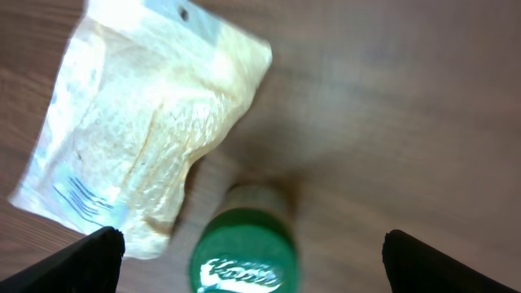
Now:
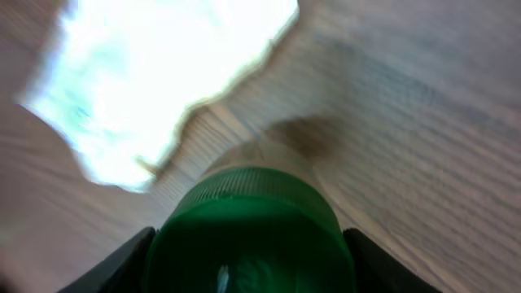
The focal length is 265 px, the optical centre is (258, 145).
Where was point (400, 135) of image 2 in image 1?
[375, 135]
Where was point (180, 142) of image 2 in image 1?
[184, 195]
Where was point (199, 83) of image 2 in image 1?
[195, 137]
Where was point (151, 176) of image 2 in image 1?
[166, 237]
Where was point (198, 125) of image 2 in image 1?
[198, 176]
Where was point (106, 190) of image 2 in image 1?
hidden
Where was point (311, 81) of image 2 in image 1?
[290, 111]
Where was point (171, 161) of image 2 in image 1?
[179, 216]
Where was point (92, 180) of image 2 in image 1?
hidden
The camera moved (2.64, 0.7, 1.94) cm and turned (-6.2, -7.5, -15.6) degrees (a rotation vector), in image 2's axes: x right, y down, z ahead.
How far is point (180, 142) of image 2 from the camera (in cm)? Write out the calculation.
Match in image 1: (184, 195)
Lens distortion: small
Corrected for the turn = (184, 195) rotated by (6.2, 7.5, 15.6) degrees = (214, 149)
Disparity in x = 214 − 180 = 34 px
Pixels from centre = 214 − 258 = -44 px
Depth = (focal length × move right − pixels from centre × move ahead) / disparity = (265 × 2.64 − (-44) × 1.94) / 34 = (699.6 − (-85.36)) / 34 = 784.96 / 34 = 23.1 cm
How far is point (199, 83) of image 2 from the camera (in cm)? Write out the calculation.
Match in image 1: (195, 137)
Lens distortion: small
Corrected for the turn = (195, 137) rotated by (6.2, 7.5, 15.6) degrees = (238, 97)
Disparity in x = 238 − 199 = 39 px
Pixels from centre = 238 − 258 = -20 px
Depth = (focal length × move right − pixels from centre × move ahead) / disparity = (265 × 2.64 − (-20) × 1.94) / 39 = (699.6 − (-38.8)) / 39 = 738.4 / 39 = 18.9 cm
